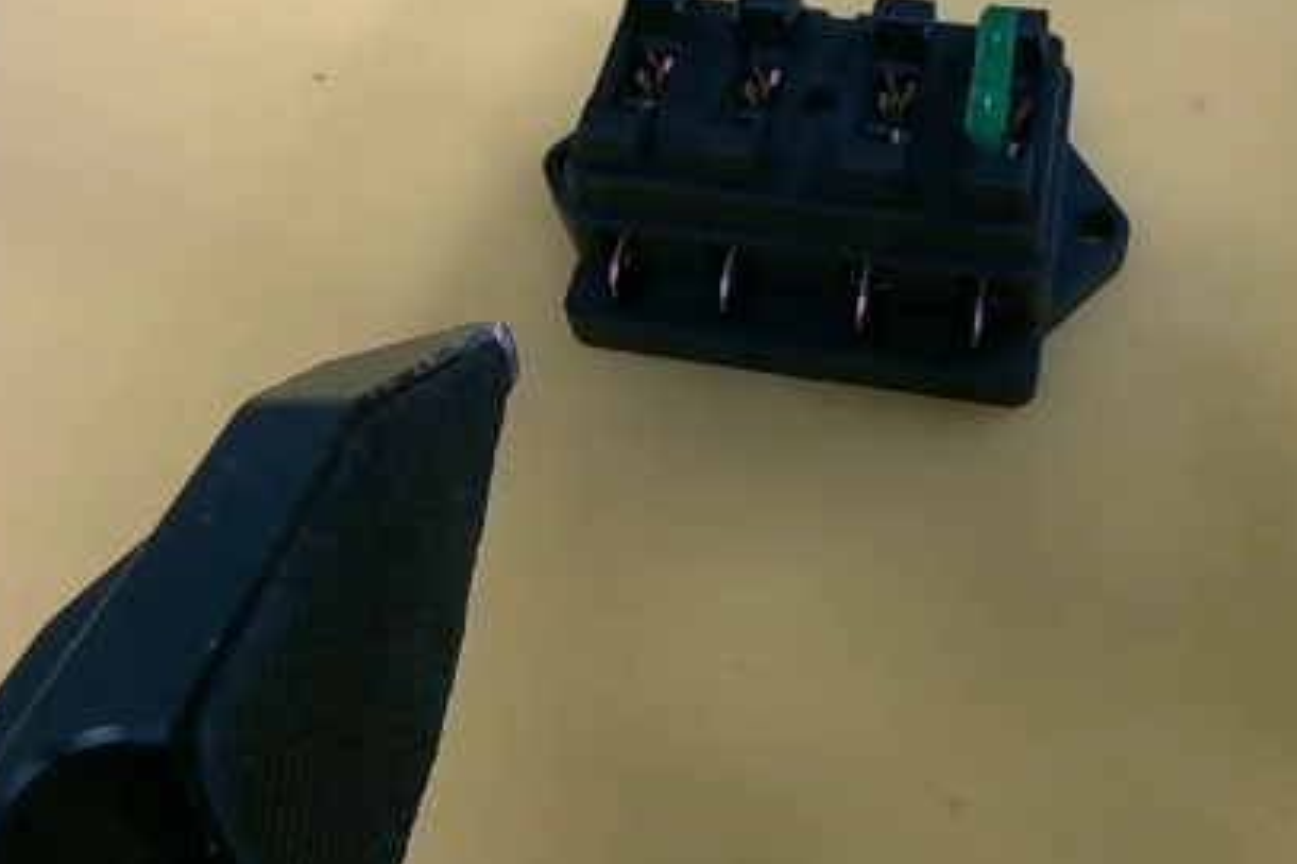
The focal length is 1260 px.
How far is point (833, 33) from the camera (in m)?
0.17
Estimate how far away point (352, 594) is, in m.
0.07
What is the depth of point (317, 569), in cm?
6.6
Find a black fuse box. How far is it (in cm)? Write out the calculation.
Location: (782, 199)
Opposite edges: (817, 378), (856, 16)
Apparent span = sqrt((856 - 817)^2 + (378 - 16)^2) = 364 px
Physical span ≈ 4.9 cm
Distance = focal length * physical span / apparent span = 1260 * 4.9 / 364 = 17.0 cm
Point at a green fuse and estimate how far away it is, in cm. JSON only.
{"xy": [989, 103], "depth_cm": 15.4}
